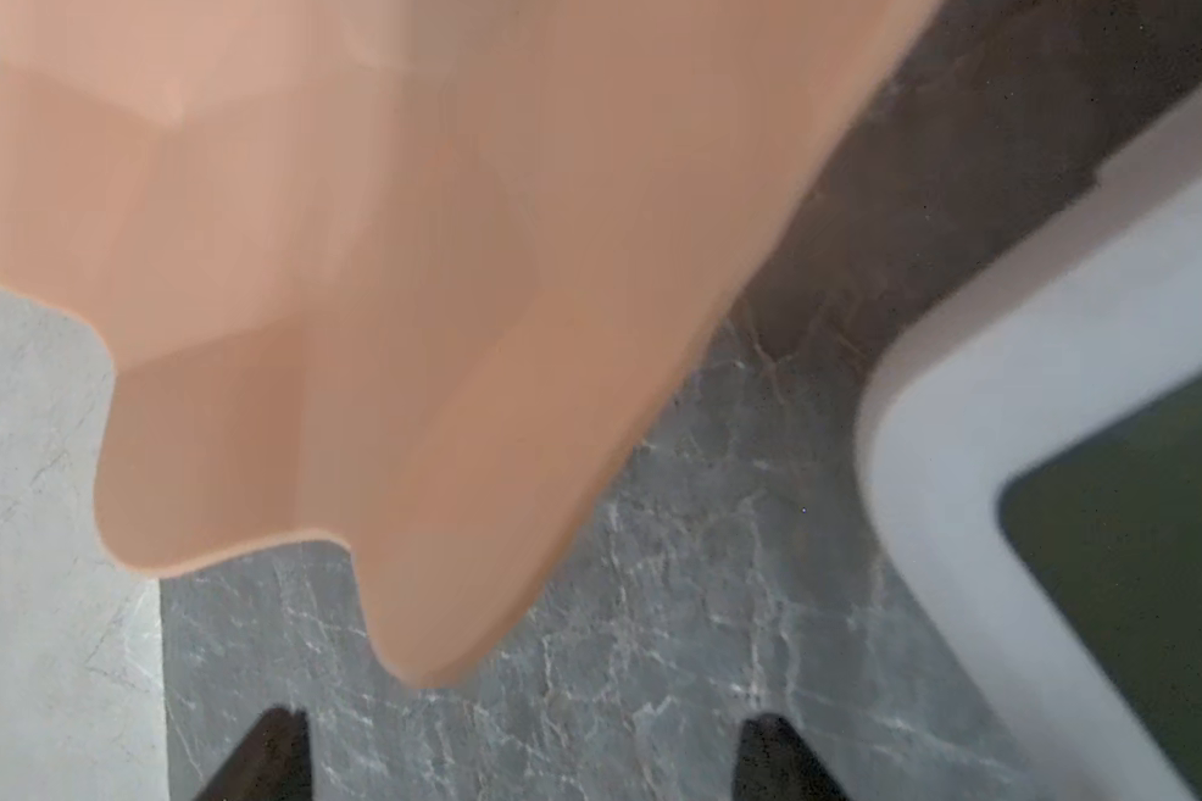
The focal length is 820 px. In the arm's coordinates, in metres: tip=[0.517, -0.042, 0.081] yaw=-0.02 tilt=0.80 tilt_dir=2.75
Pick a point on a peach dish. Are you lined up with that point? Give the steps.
Peach dish: pixel (479, 54)
Going straight down, the gripper lands at: (782, 530)
Error right in the image: about -0.068 m
Error up in the image: about 0.077 m
Image right, in the arm's axes = (cos(yaw), sin(yaw)) = (cos(-0.02), sin(-0.02)) = (1.000, -0.020)
Image up, in the arm's axes = (-sin(yaw), cos(yaw)) = (0.020, 1.000)
Move = error right * image right + error up * image up = -0.068 * (1.000, -0.020) + 0.077 * (0.020, 1.000) = (-0.066, 0.078) m
Target = tip + move = (0.517, -0.042) + (-0.066, 0.078) = (0.451, 0.036) m
Length of the move = sqrt((-0.066)^2 + 0.078^2) = 0.102 m
Lined up (within 0.02 m)? 0.102 >= 0.02, so no
